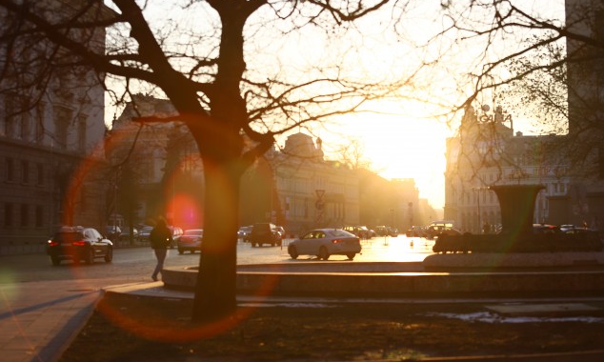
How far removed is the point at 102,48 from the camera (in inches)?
547

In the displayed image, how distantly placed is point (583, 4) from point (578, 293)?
526cm

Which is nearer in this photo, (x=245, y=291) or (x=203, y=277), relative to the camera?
(x=203, y=277)

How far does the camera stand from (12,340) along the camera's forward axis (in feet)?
40.1

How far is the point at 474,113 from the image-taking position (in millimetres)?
14921

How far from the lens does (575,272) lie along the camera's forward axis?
60.3 feet

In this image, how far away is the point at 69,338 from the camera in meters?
12.4

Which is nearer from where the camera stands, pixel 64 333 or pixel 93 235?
pixel 64 333

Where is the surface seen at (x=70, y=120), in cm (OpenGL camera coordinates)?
(-386, 101, -1648)

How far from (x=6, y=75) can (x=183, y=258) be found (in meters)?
38.2

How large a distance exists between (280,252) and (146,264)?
57.6ft

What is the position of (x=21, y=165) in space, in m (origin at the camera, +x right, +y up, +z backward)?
(-21.24, 1.19, -74.94)

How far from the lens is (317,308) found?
54.8 ft

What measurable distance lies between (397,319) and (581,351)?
445cm

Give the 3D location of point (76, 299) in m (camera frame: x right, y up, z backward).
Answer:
(-4.44, -2.34, -19.52)

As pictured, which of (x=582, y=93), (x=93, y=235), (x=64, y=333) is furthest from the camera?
(x=582, y=93)

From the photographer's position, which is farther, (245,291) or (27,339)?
(245,291)

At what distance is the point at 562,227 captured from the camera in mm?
69252

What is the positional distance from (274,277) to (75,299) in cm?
399

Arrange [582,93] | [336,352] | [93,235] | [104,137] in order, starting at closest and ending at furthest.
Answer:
[336,352]
[104,137]
[93,235]
[582,93]

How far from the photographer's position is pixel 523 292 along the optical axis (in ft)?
59.5

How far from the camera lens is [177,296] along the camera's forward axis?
19.4 m

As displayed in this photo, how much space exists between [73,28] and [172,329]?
170 inches
